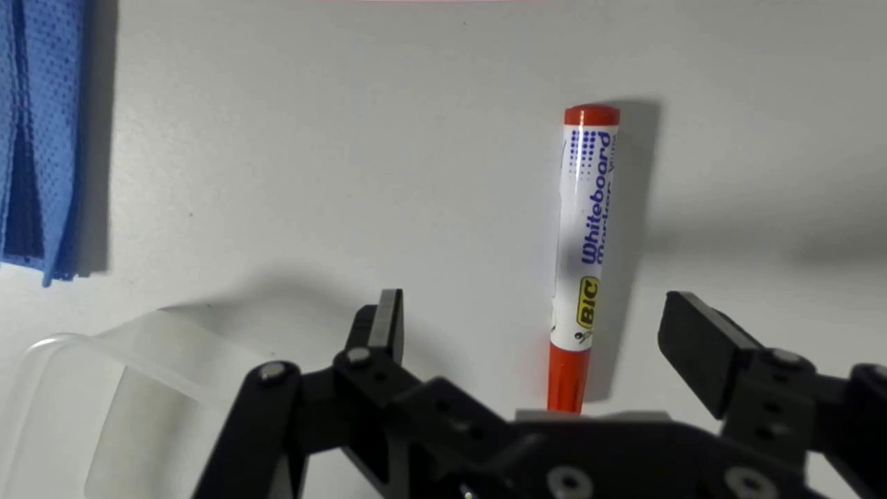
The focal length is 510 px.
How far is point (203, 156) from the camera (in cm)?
21.9
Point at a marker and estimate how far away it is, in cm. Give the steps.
Pixel: (582, 229)
Opposite edges: (556, 257), (603, 261)
Size in the image = √((603 - 556)² + (261 - 257)²) = 47 px
Physical size ≈ 1.8 cm
Distance from the camera = focal length · physical size / size in the image = 510 · 1.8 / 47 = 19.5 cm
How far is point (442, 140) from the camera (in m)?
0.210
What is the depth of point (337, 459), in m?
0.266
